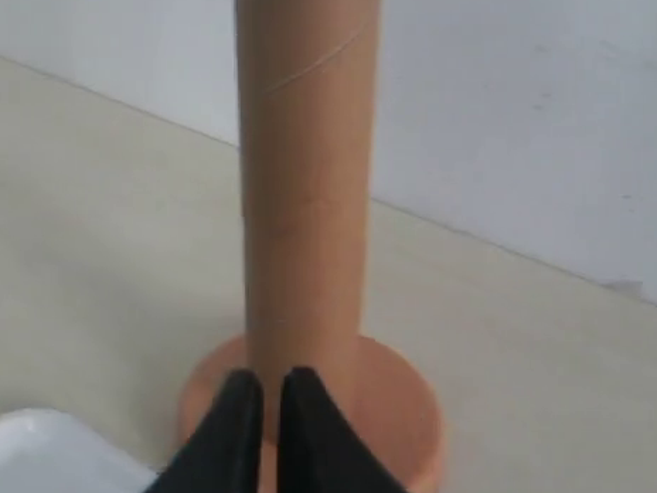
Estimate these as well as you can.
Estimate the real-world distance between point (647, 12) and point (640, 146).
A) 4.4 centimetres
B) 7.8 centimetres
B
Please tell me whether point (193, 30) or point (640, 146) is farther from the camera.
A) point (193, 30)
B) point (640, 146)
A
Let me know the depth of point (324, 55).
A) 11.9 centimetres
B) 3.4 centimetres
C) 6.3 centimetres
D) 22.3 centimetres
D
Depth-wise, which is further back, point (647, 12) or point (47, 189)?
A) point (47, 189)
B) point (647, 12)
A
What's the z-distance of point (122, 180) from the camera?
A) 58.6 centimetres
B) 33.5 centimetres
A
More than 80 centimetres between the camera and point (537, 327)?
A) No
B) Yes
A
